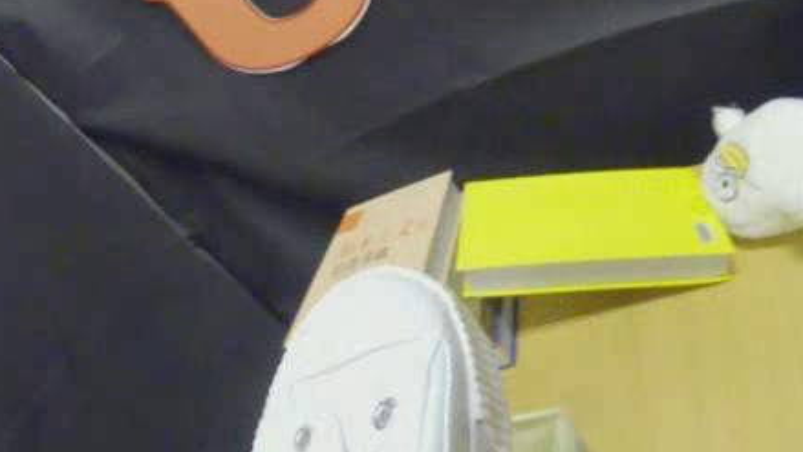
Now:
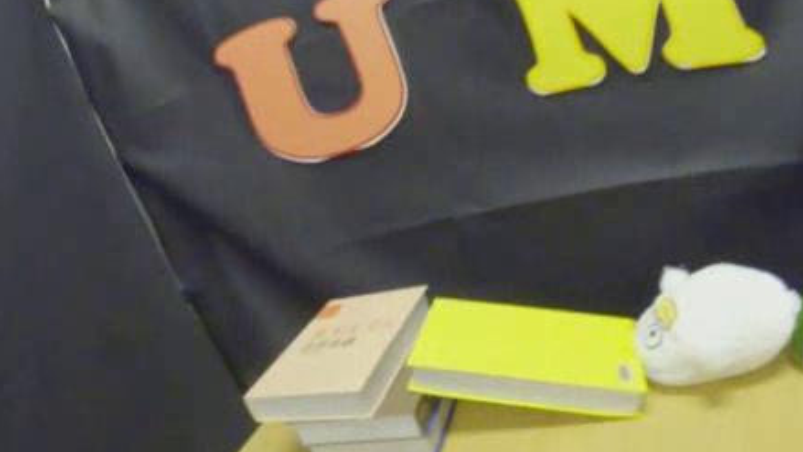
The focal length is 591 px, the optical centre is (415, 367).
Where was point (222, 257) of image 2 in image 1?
[218, 190]
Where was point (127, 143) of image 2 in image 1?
[77, 106]
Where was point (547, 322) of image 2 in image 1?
[602, 192]
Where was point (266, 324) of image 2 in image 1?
[287, 247]
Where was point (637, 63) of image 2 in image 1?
out of view
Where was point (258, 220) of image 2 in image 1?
[245, 143]
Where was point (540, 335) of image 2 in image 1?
[599, 208]
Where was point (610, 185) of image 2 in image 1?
[624, 31]
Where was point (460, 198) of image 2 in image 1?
[460, 72]
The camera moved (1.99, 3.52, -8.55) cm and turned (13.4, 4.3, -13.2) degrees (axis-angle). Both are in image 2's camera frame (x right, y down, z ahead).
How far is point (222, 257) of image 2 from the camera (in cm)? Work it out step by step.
In image 1: (218, 190)
Lens distortion: too large to triangulate
Estimated depth ~ 106.1 cm
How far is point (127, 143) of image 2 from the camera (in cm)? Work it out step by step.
In image 1: (77, 106)
Lens distortion: too large to triangulate
Estimated depth ~ 96.0 cm
